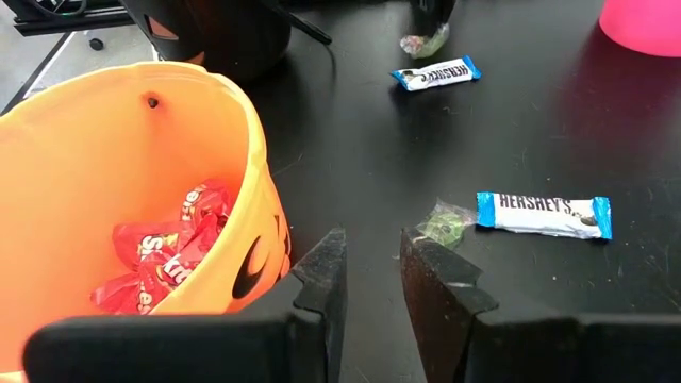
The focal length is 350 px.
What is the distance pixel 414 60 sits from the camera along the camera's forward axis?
390 mm

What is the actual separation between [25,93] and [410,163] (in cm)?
241.2

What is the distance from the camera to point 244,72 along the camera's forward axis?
0.372 metres

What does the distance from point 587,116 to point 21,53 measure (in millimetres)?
2925

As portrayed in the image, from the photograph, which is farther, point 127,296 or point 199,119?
point 127,296

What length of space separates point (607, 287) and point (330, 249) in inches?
9.34

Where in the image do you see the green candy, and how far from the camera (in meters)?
[424,43], 0.390 meters

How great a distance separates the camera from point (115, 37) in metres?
2.101

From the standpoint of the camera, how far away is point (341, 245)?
0.298 ft

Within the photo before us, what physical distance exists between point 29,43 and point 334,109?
2.805 meters

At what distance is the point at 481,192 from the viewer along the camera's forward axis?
0.927 ft

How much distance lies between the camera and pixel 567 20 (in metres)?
0.399

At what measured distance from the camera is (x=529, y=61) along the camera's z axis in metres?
0.366

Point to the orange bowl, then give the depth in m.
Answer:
(128, 138), 0.239 m

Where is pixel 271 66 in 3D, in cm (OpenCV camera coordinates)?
(-7.6, -13.9, 39.3)

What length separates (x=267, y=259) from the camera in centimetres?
18.7

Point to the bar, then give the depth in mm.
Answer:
(437, 72), 356 mm

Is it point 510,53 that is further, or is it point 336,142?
point 510,53

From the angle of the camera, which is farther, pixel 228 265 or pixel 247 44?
pixel 247 44

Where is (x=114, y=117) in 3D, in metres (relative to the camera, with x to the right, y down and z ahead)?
(-0.149, -0.047, 0.227)
